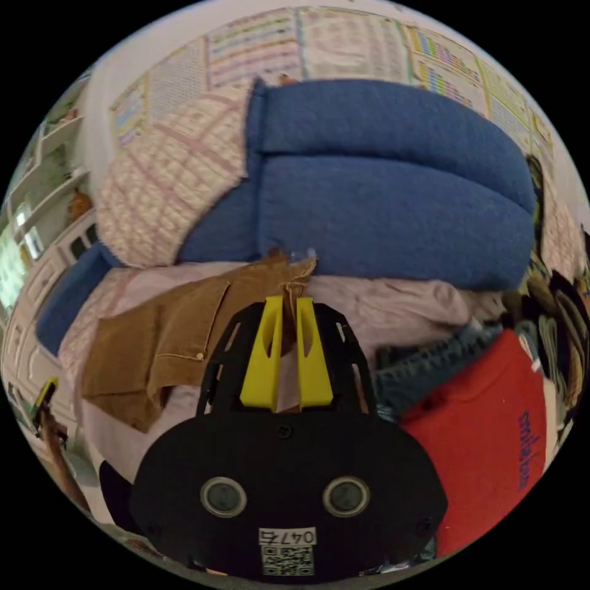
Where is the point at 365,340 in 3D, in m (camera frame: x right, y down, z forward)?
(0.260, 0.154, 0.612)

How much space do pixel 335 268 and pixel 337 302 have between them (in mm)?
148

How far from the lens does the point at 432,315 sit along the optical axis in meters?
0.612

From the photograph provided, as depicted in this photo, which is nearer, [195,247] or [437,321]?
[437,321]

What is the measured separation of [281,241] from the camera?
28.62 inches

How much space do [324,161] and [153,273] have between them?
1225mm

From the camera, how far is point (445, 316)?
1.920 ft

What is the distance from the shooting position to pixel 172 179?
24.25 inches

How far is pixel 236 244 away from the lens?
84.7 centimetres

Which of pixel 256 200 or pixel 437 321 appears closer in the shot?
pixel 437 321

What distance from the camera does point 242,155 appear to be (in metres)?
0.612

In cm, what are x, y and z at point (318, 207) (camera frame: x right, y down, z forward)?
(8.1, -35.9, 61.2)

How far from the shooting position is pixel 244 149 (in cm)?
60.3

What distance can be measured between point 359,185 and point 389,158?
21.7cm

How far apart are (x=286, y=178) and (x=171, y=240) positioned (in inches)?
27.98

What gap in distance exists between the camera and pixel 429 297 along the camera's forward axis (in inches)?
25.73

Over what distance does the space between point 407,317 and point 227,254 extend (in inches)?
36.81

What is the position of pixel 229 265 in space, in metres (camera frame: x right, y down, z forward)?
(-0.371, -0.191, 0.895)

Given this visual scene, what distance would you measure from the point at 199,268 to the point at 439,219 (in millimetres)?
1219

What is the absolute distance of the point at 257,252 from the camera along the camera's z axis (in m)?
0.884
